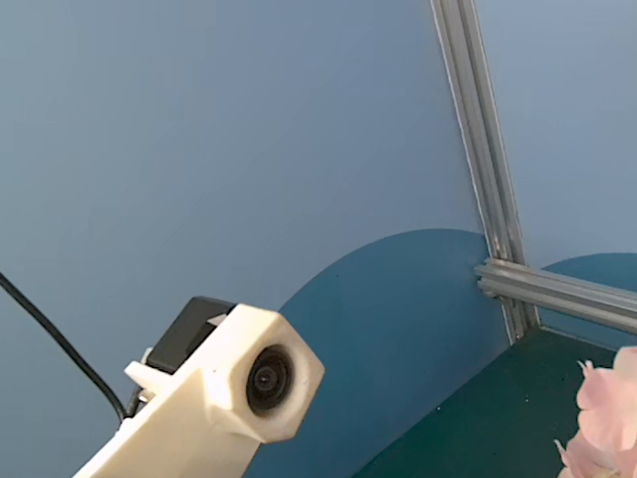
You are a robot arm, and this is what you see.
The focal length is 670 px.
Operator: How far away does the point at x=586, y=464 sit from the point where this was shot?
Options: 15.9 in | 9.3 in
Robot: 9.3 in
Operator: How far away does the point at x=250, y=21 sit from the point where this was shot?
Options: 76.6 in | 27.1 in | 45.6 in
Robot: 27.1 in
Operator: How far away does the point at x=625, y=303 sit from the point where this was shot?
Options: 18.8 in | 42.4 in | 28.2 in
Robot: 28.2 in
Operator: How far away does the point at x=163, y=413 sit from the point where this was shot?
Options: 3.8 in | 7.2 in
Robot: 7.2 in
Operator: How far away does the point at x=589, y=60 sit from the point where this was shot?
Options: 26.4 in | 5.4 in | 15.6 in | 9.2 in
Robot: 26.4 in
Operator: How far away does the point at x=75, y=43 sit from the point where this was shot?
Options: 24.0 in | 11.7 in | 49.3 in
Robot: 24.0 in
